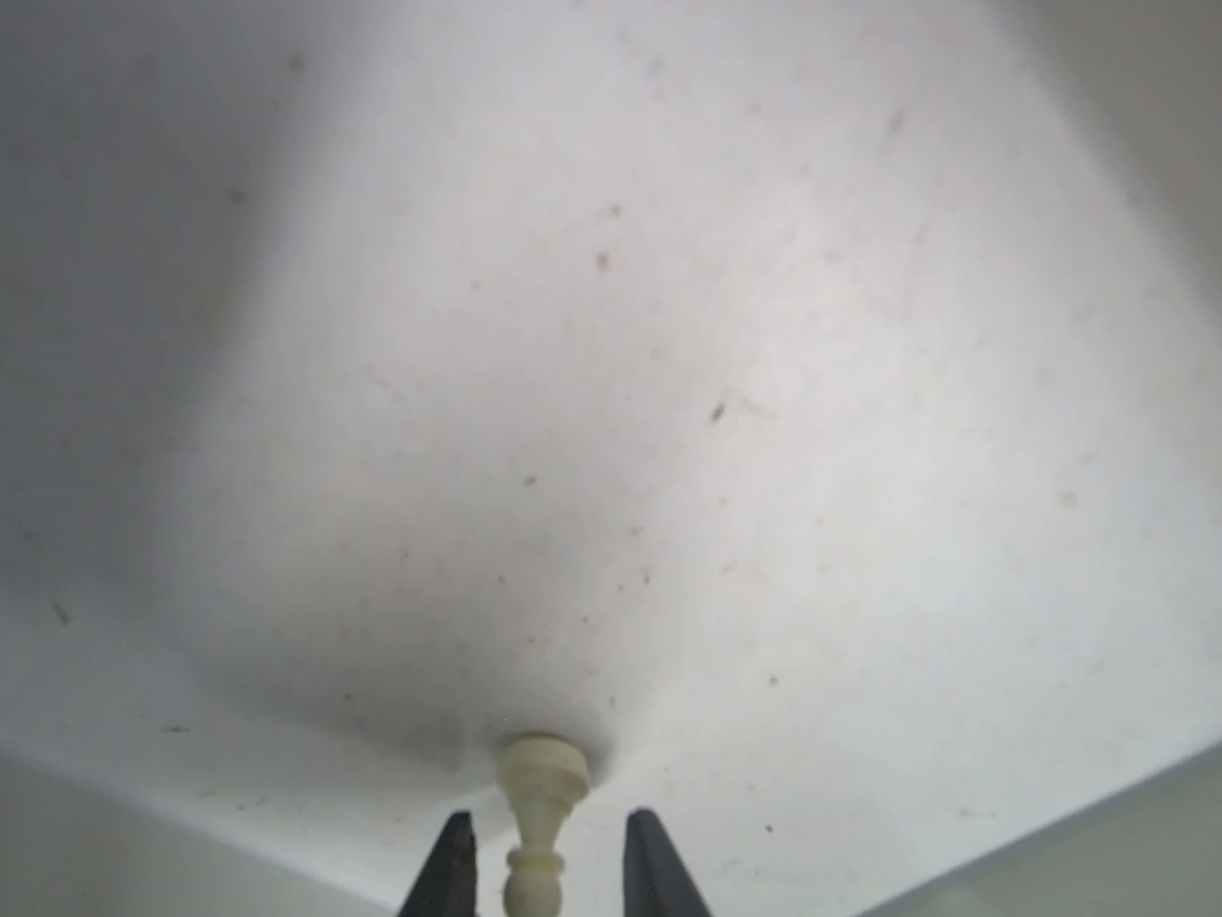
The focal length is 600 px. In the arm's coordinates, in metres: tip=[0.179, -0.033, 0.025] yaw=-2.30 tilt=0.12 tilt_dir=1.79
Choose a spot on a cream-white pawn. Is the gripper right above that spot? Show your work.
Cream-white pawn: pixel (544, 765)
Spot straight below the gripper: (542, 852)
Gap right in the picture ≈ 0.000 m
Gap up in the picture ≈ 0.008 m
Picture right, in the arm's axes = (cos(yaw), sin(yaw)) = (cos(-2.30), sin(-2.30)) = (-0.666, -0.746)
Picture up, in the arm's axes = (-sin(yaw), cos(yaw)) = (0.746, -0.666)
Move = gap right × picture right + gap up × picture up = 0.000 × (-0.666, -0.746) + 0.008 × (0.746, -0.666) = (0.006, -0.005) m
Goal = tip + move = (0.179, -0.033) + (0.006, -0.005) = (0.185, -0.038) m
Distance to move = √(0.006² + (-0.005)²) = 0.008 m
Lined up (within 0.02 m)? 0.008 < 0.02, so yes
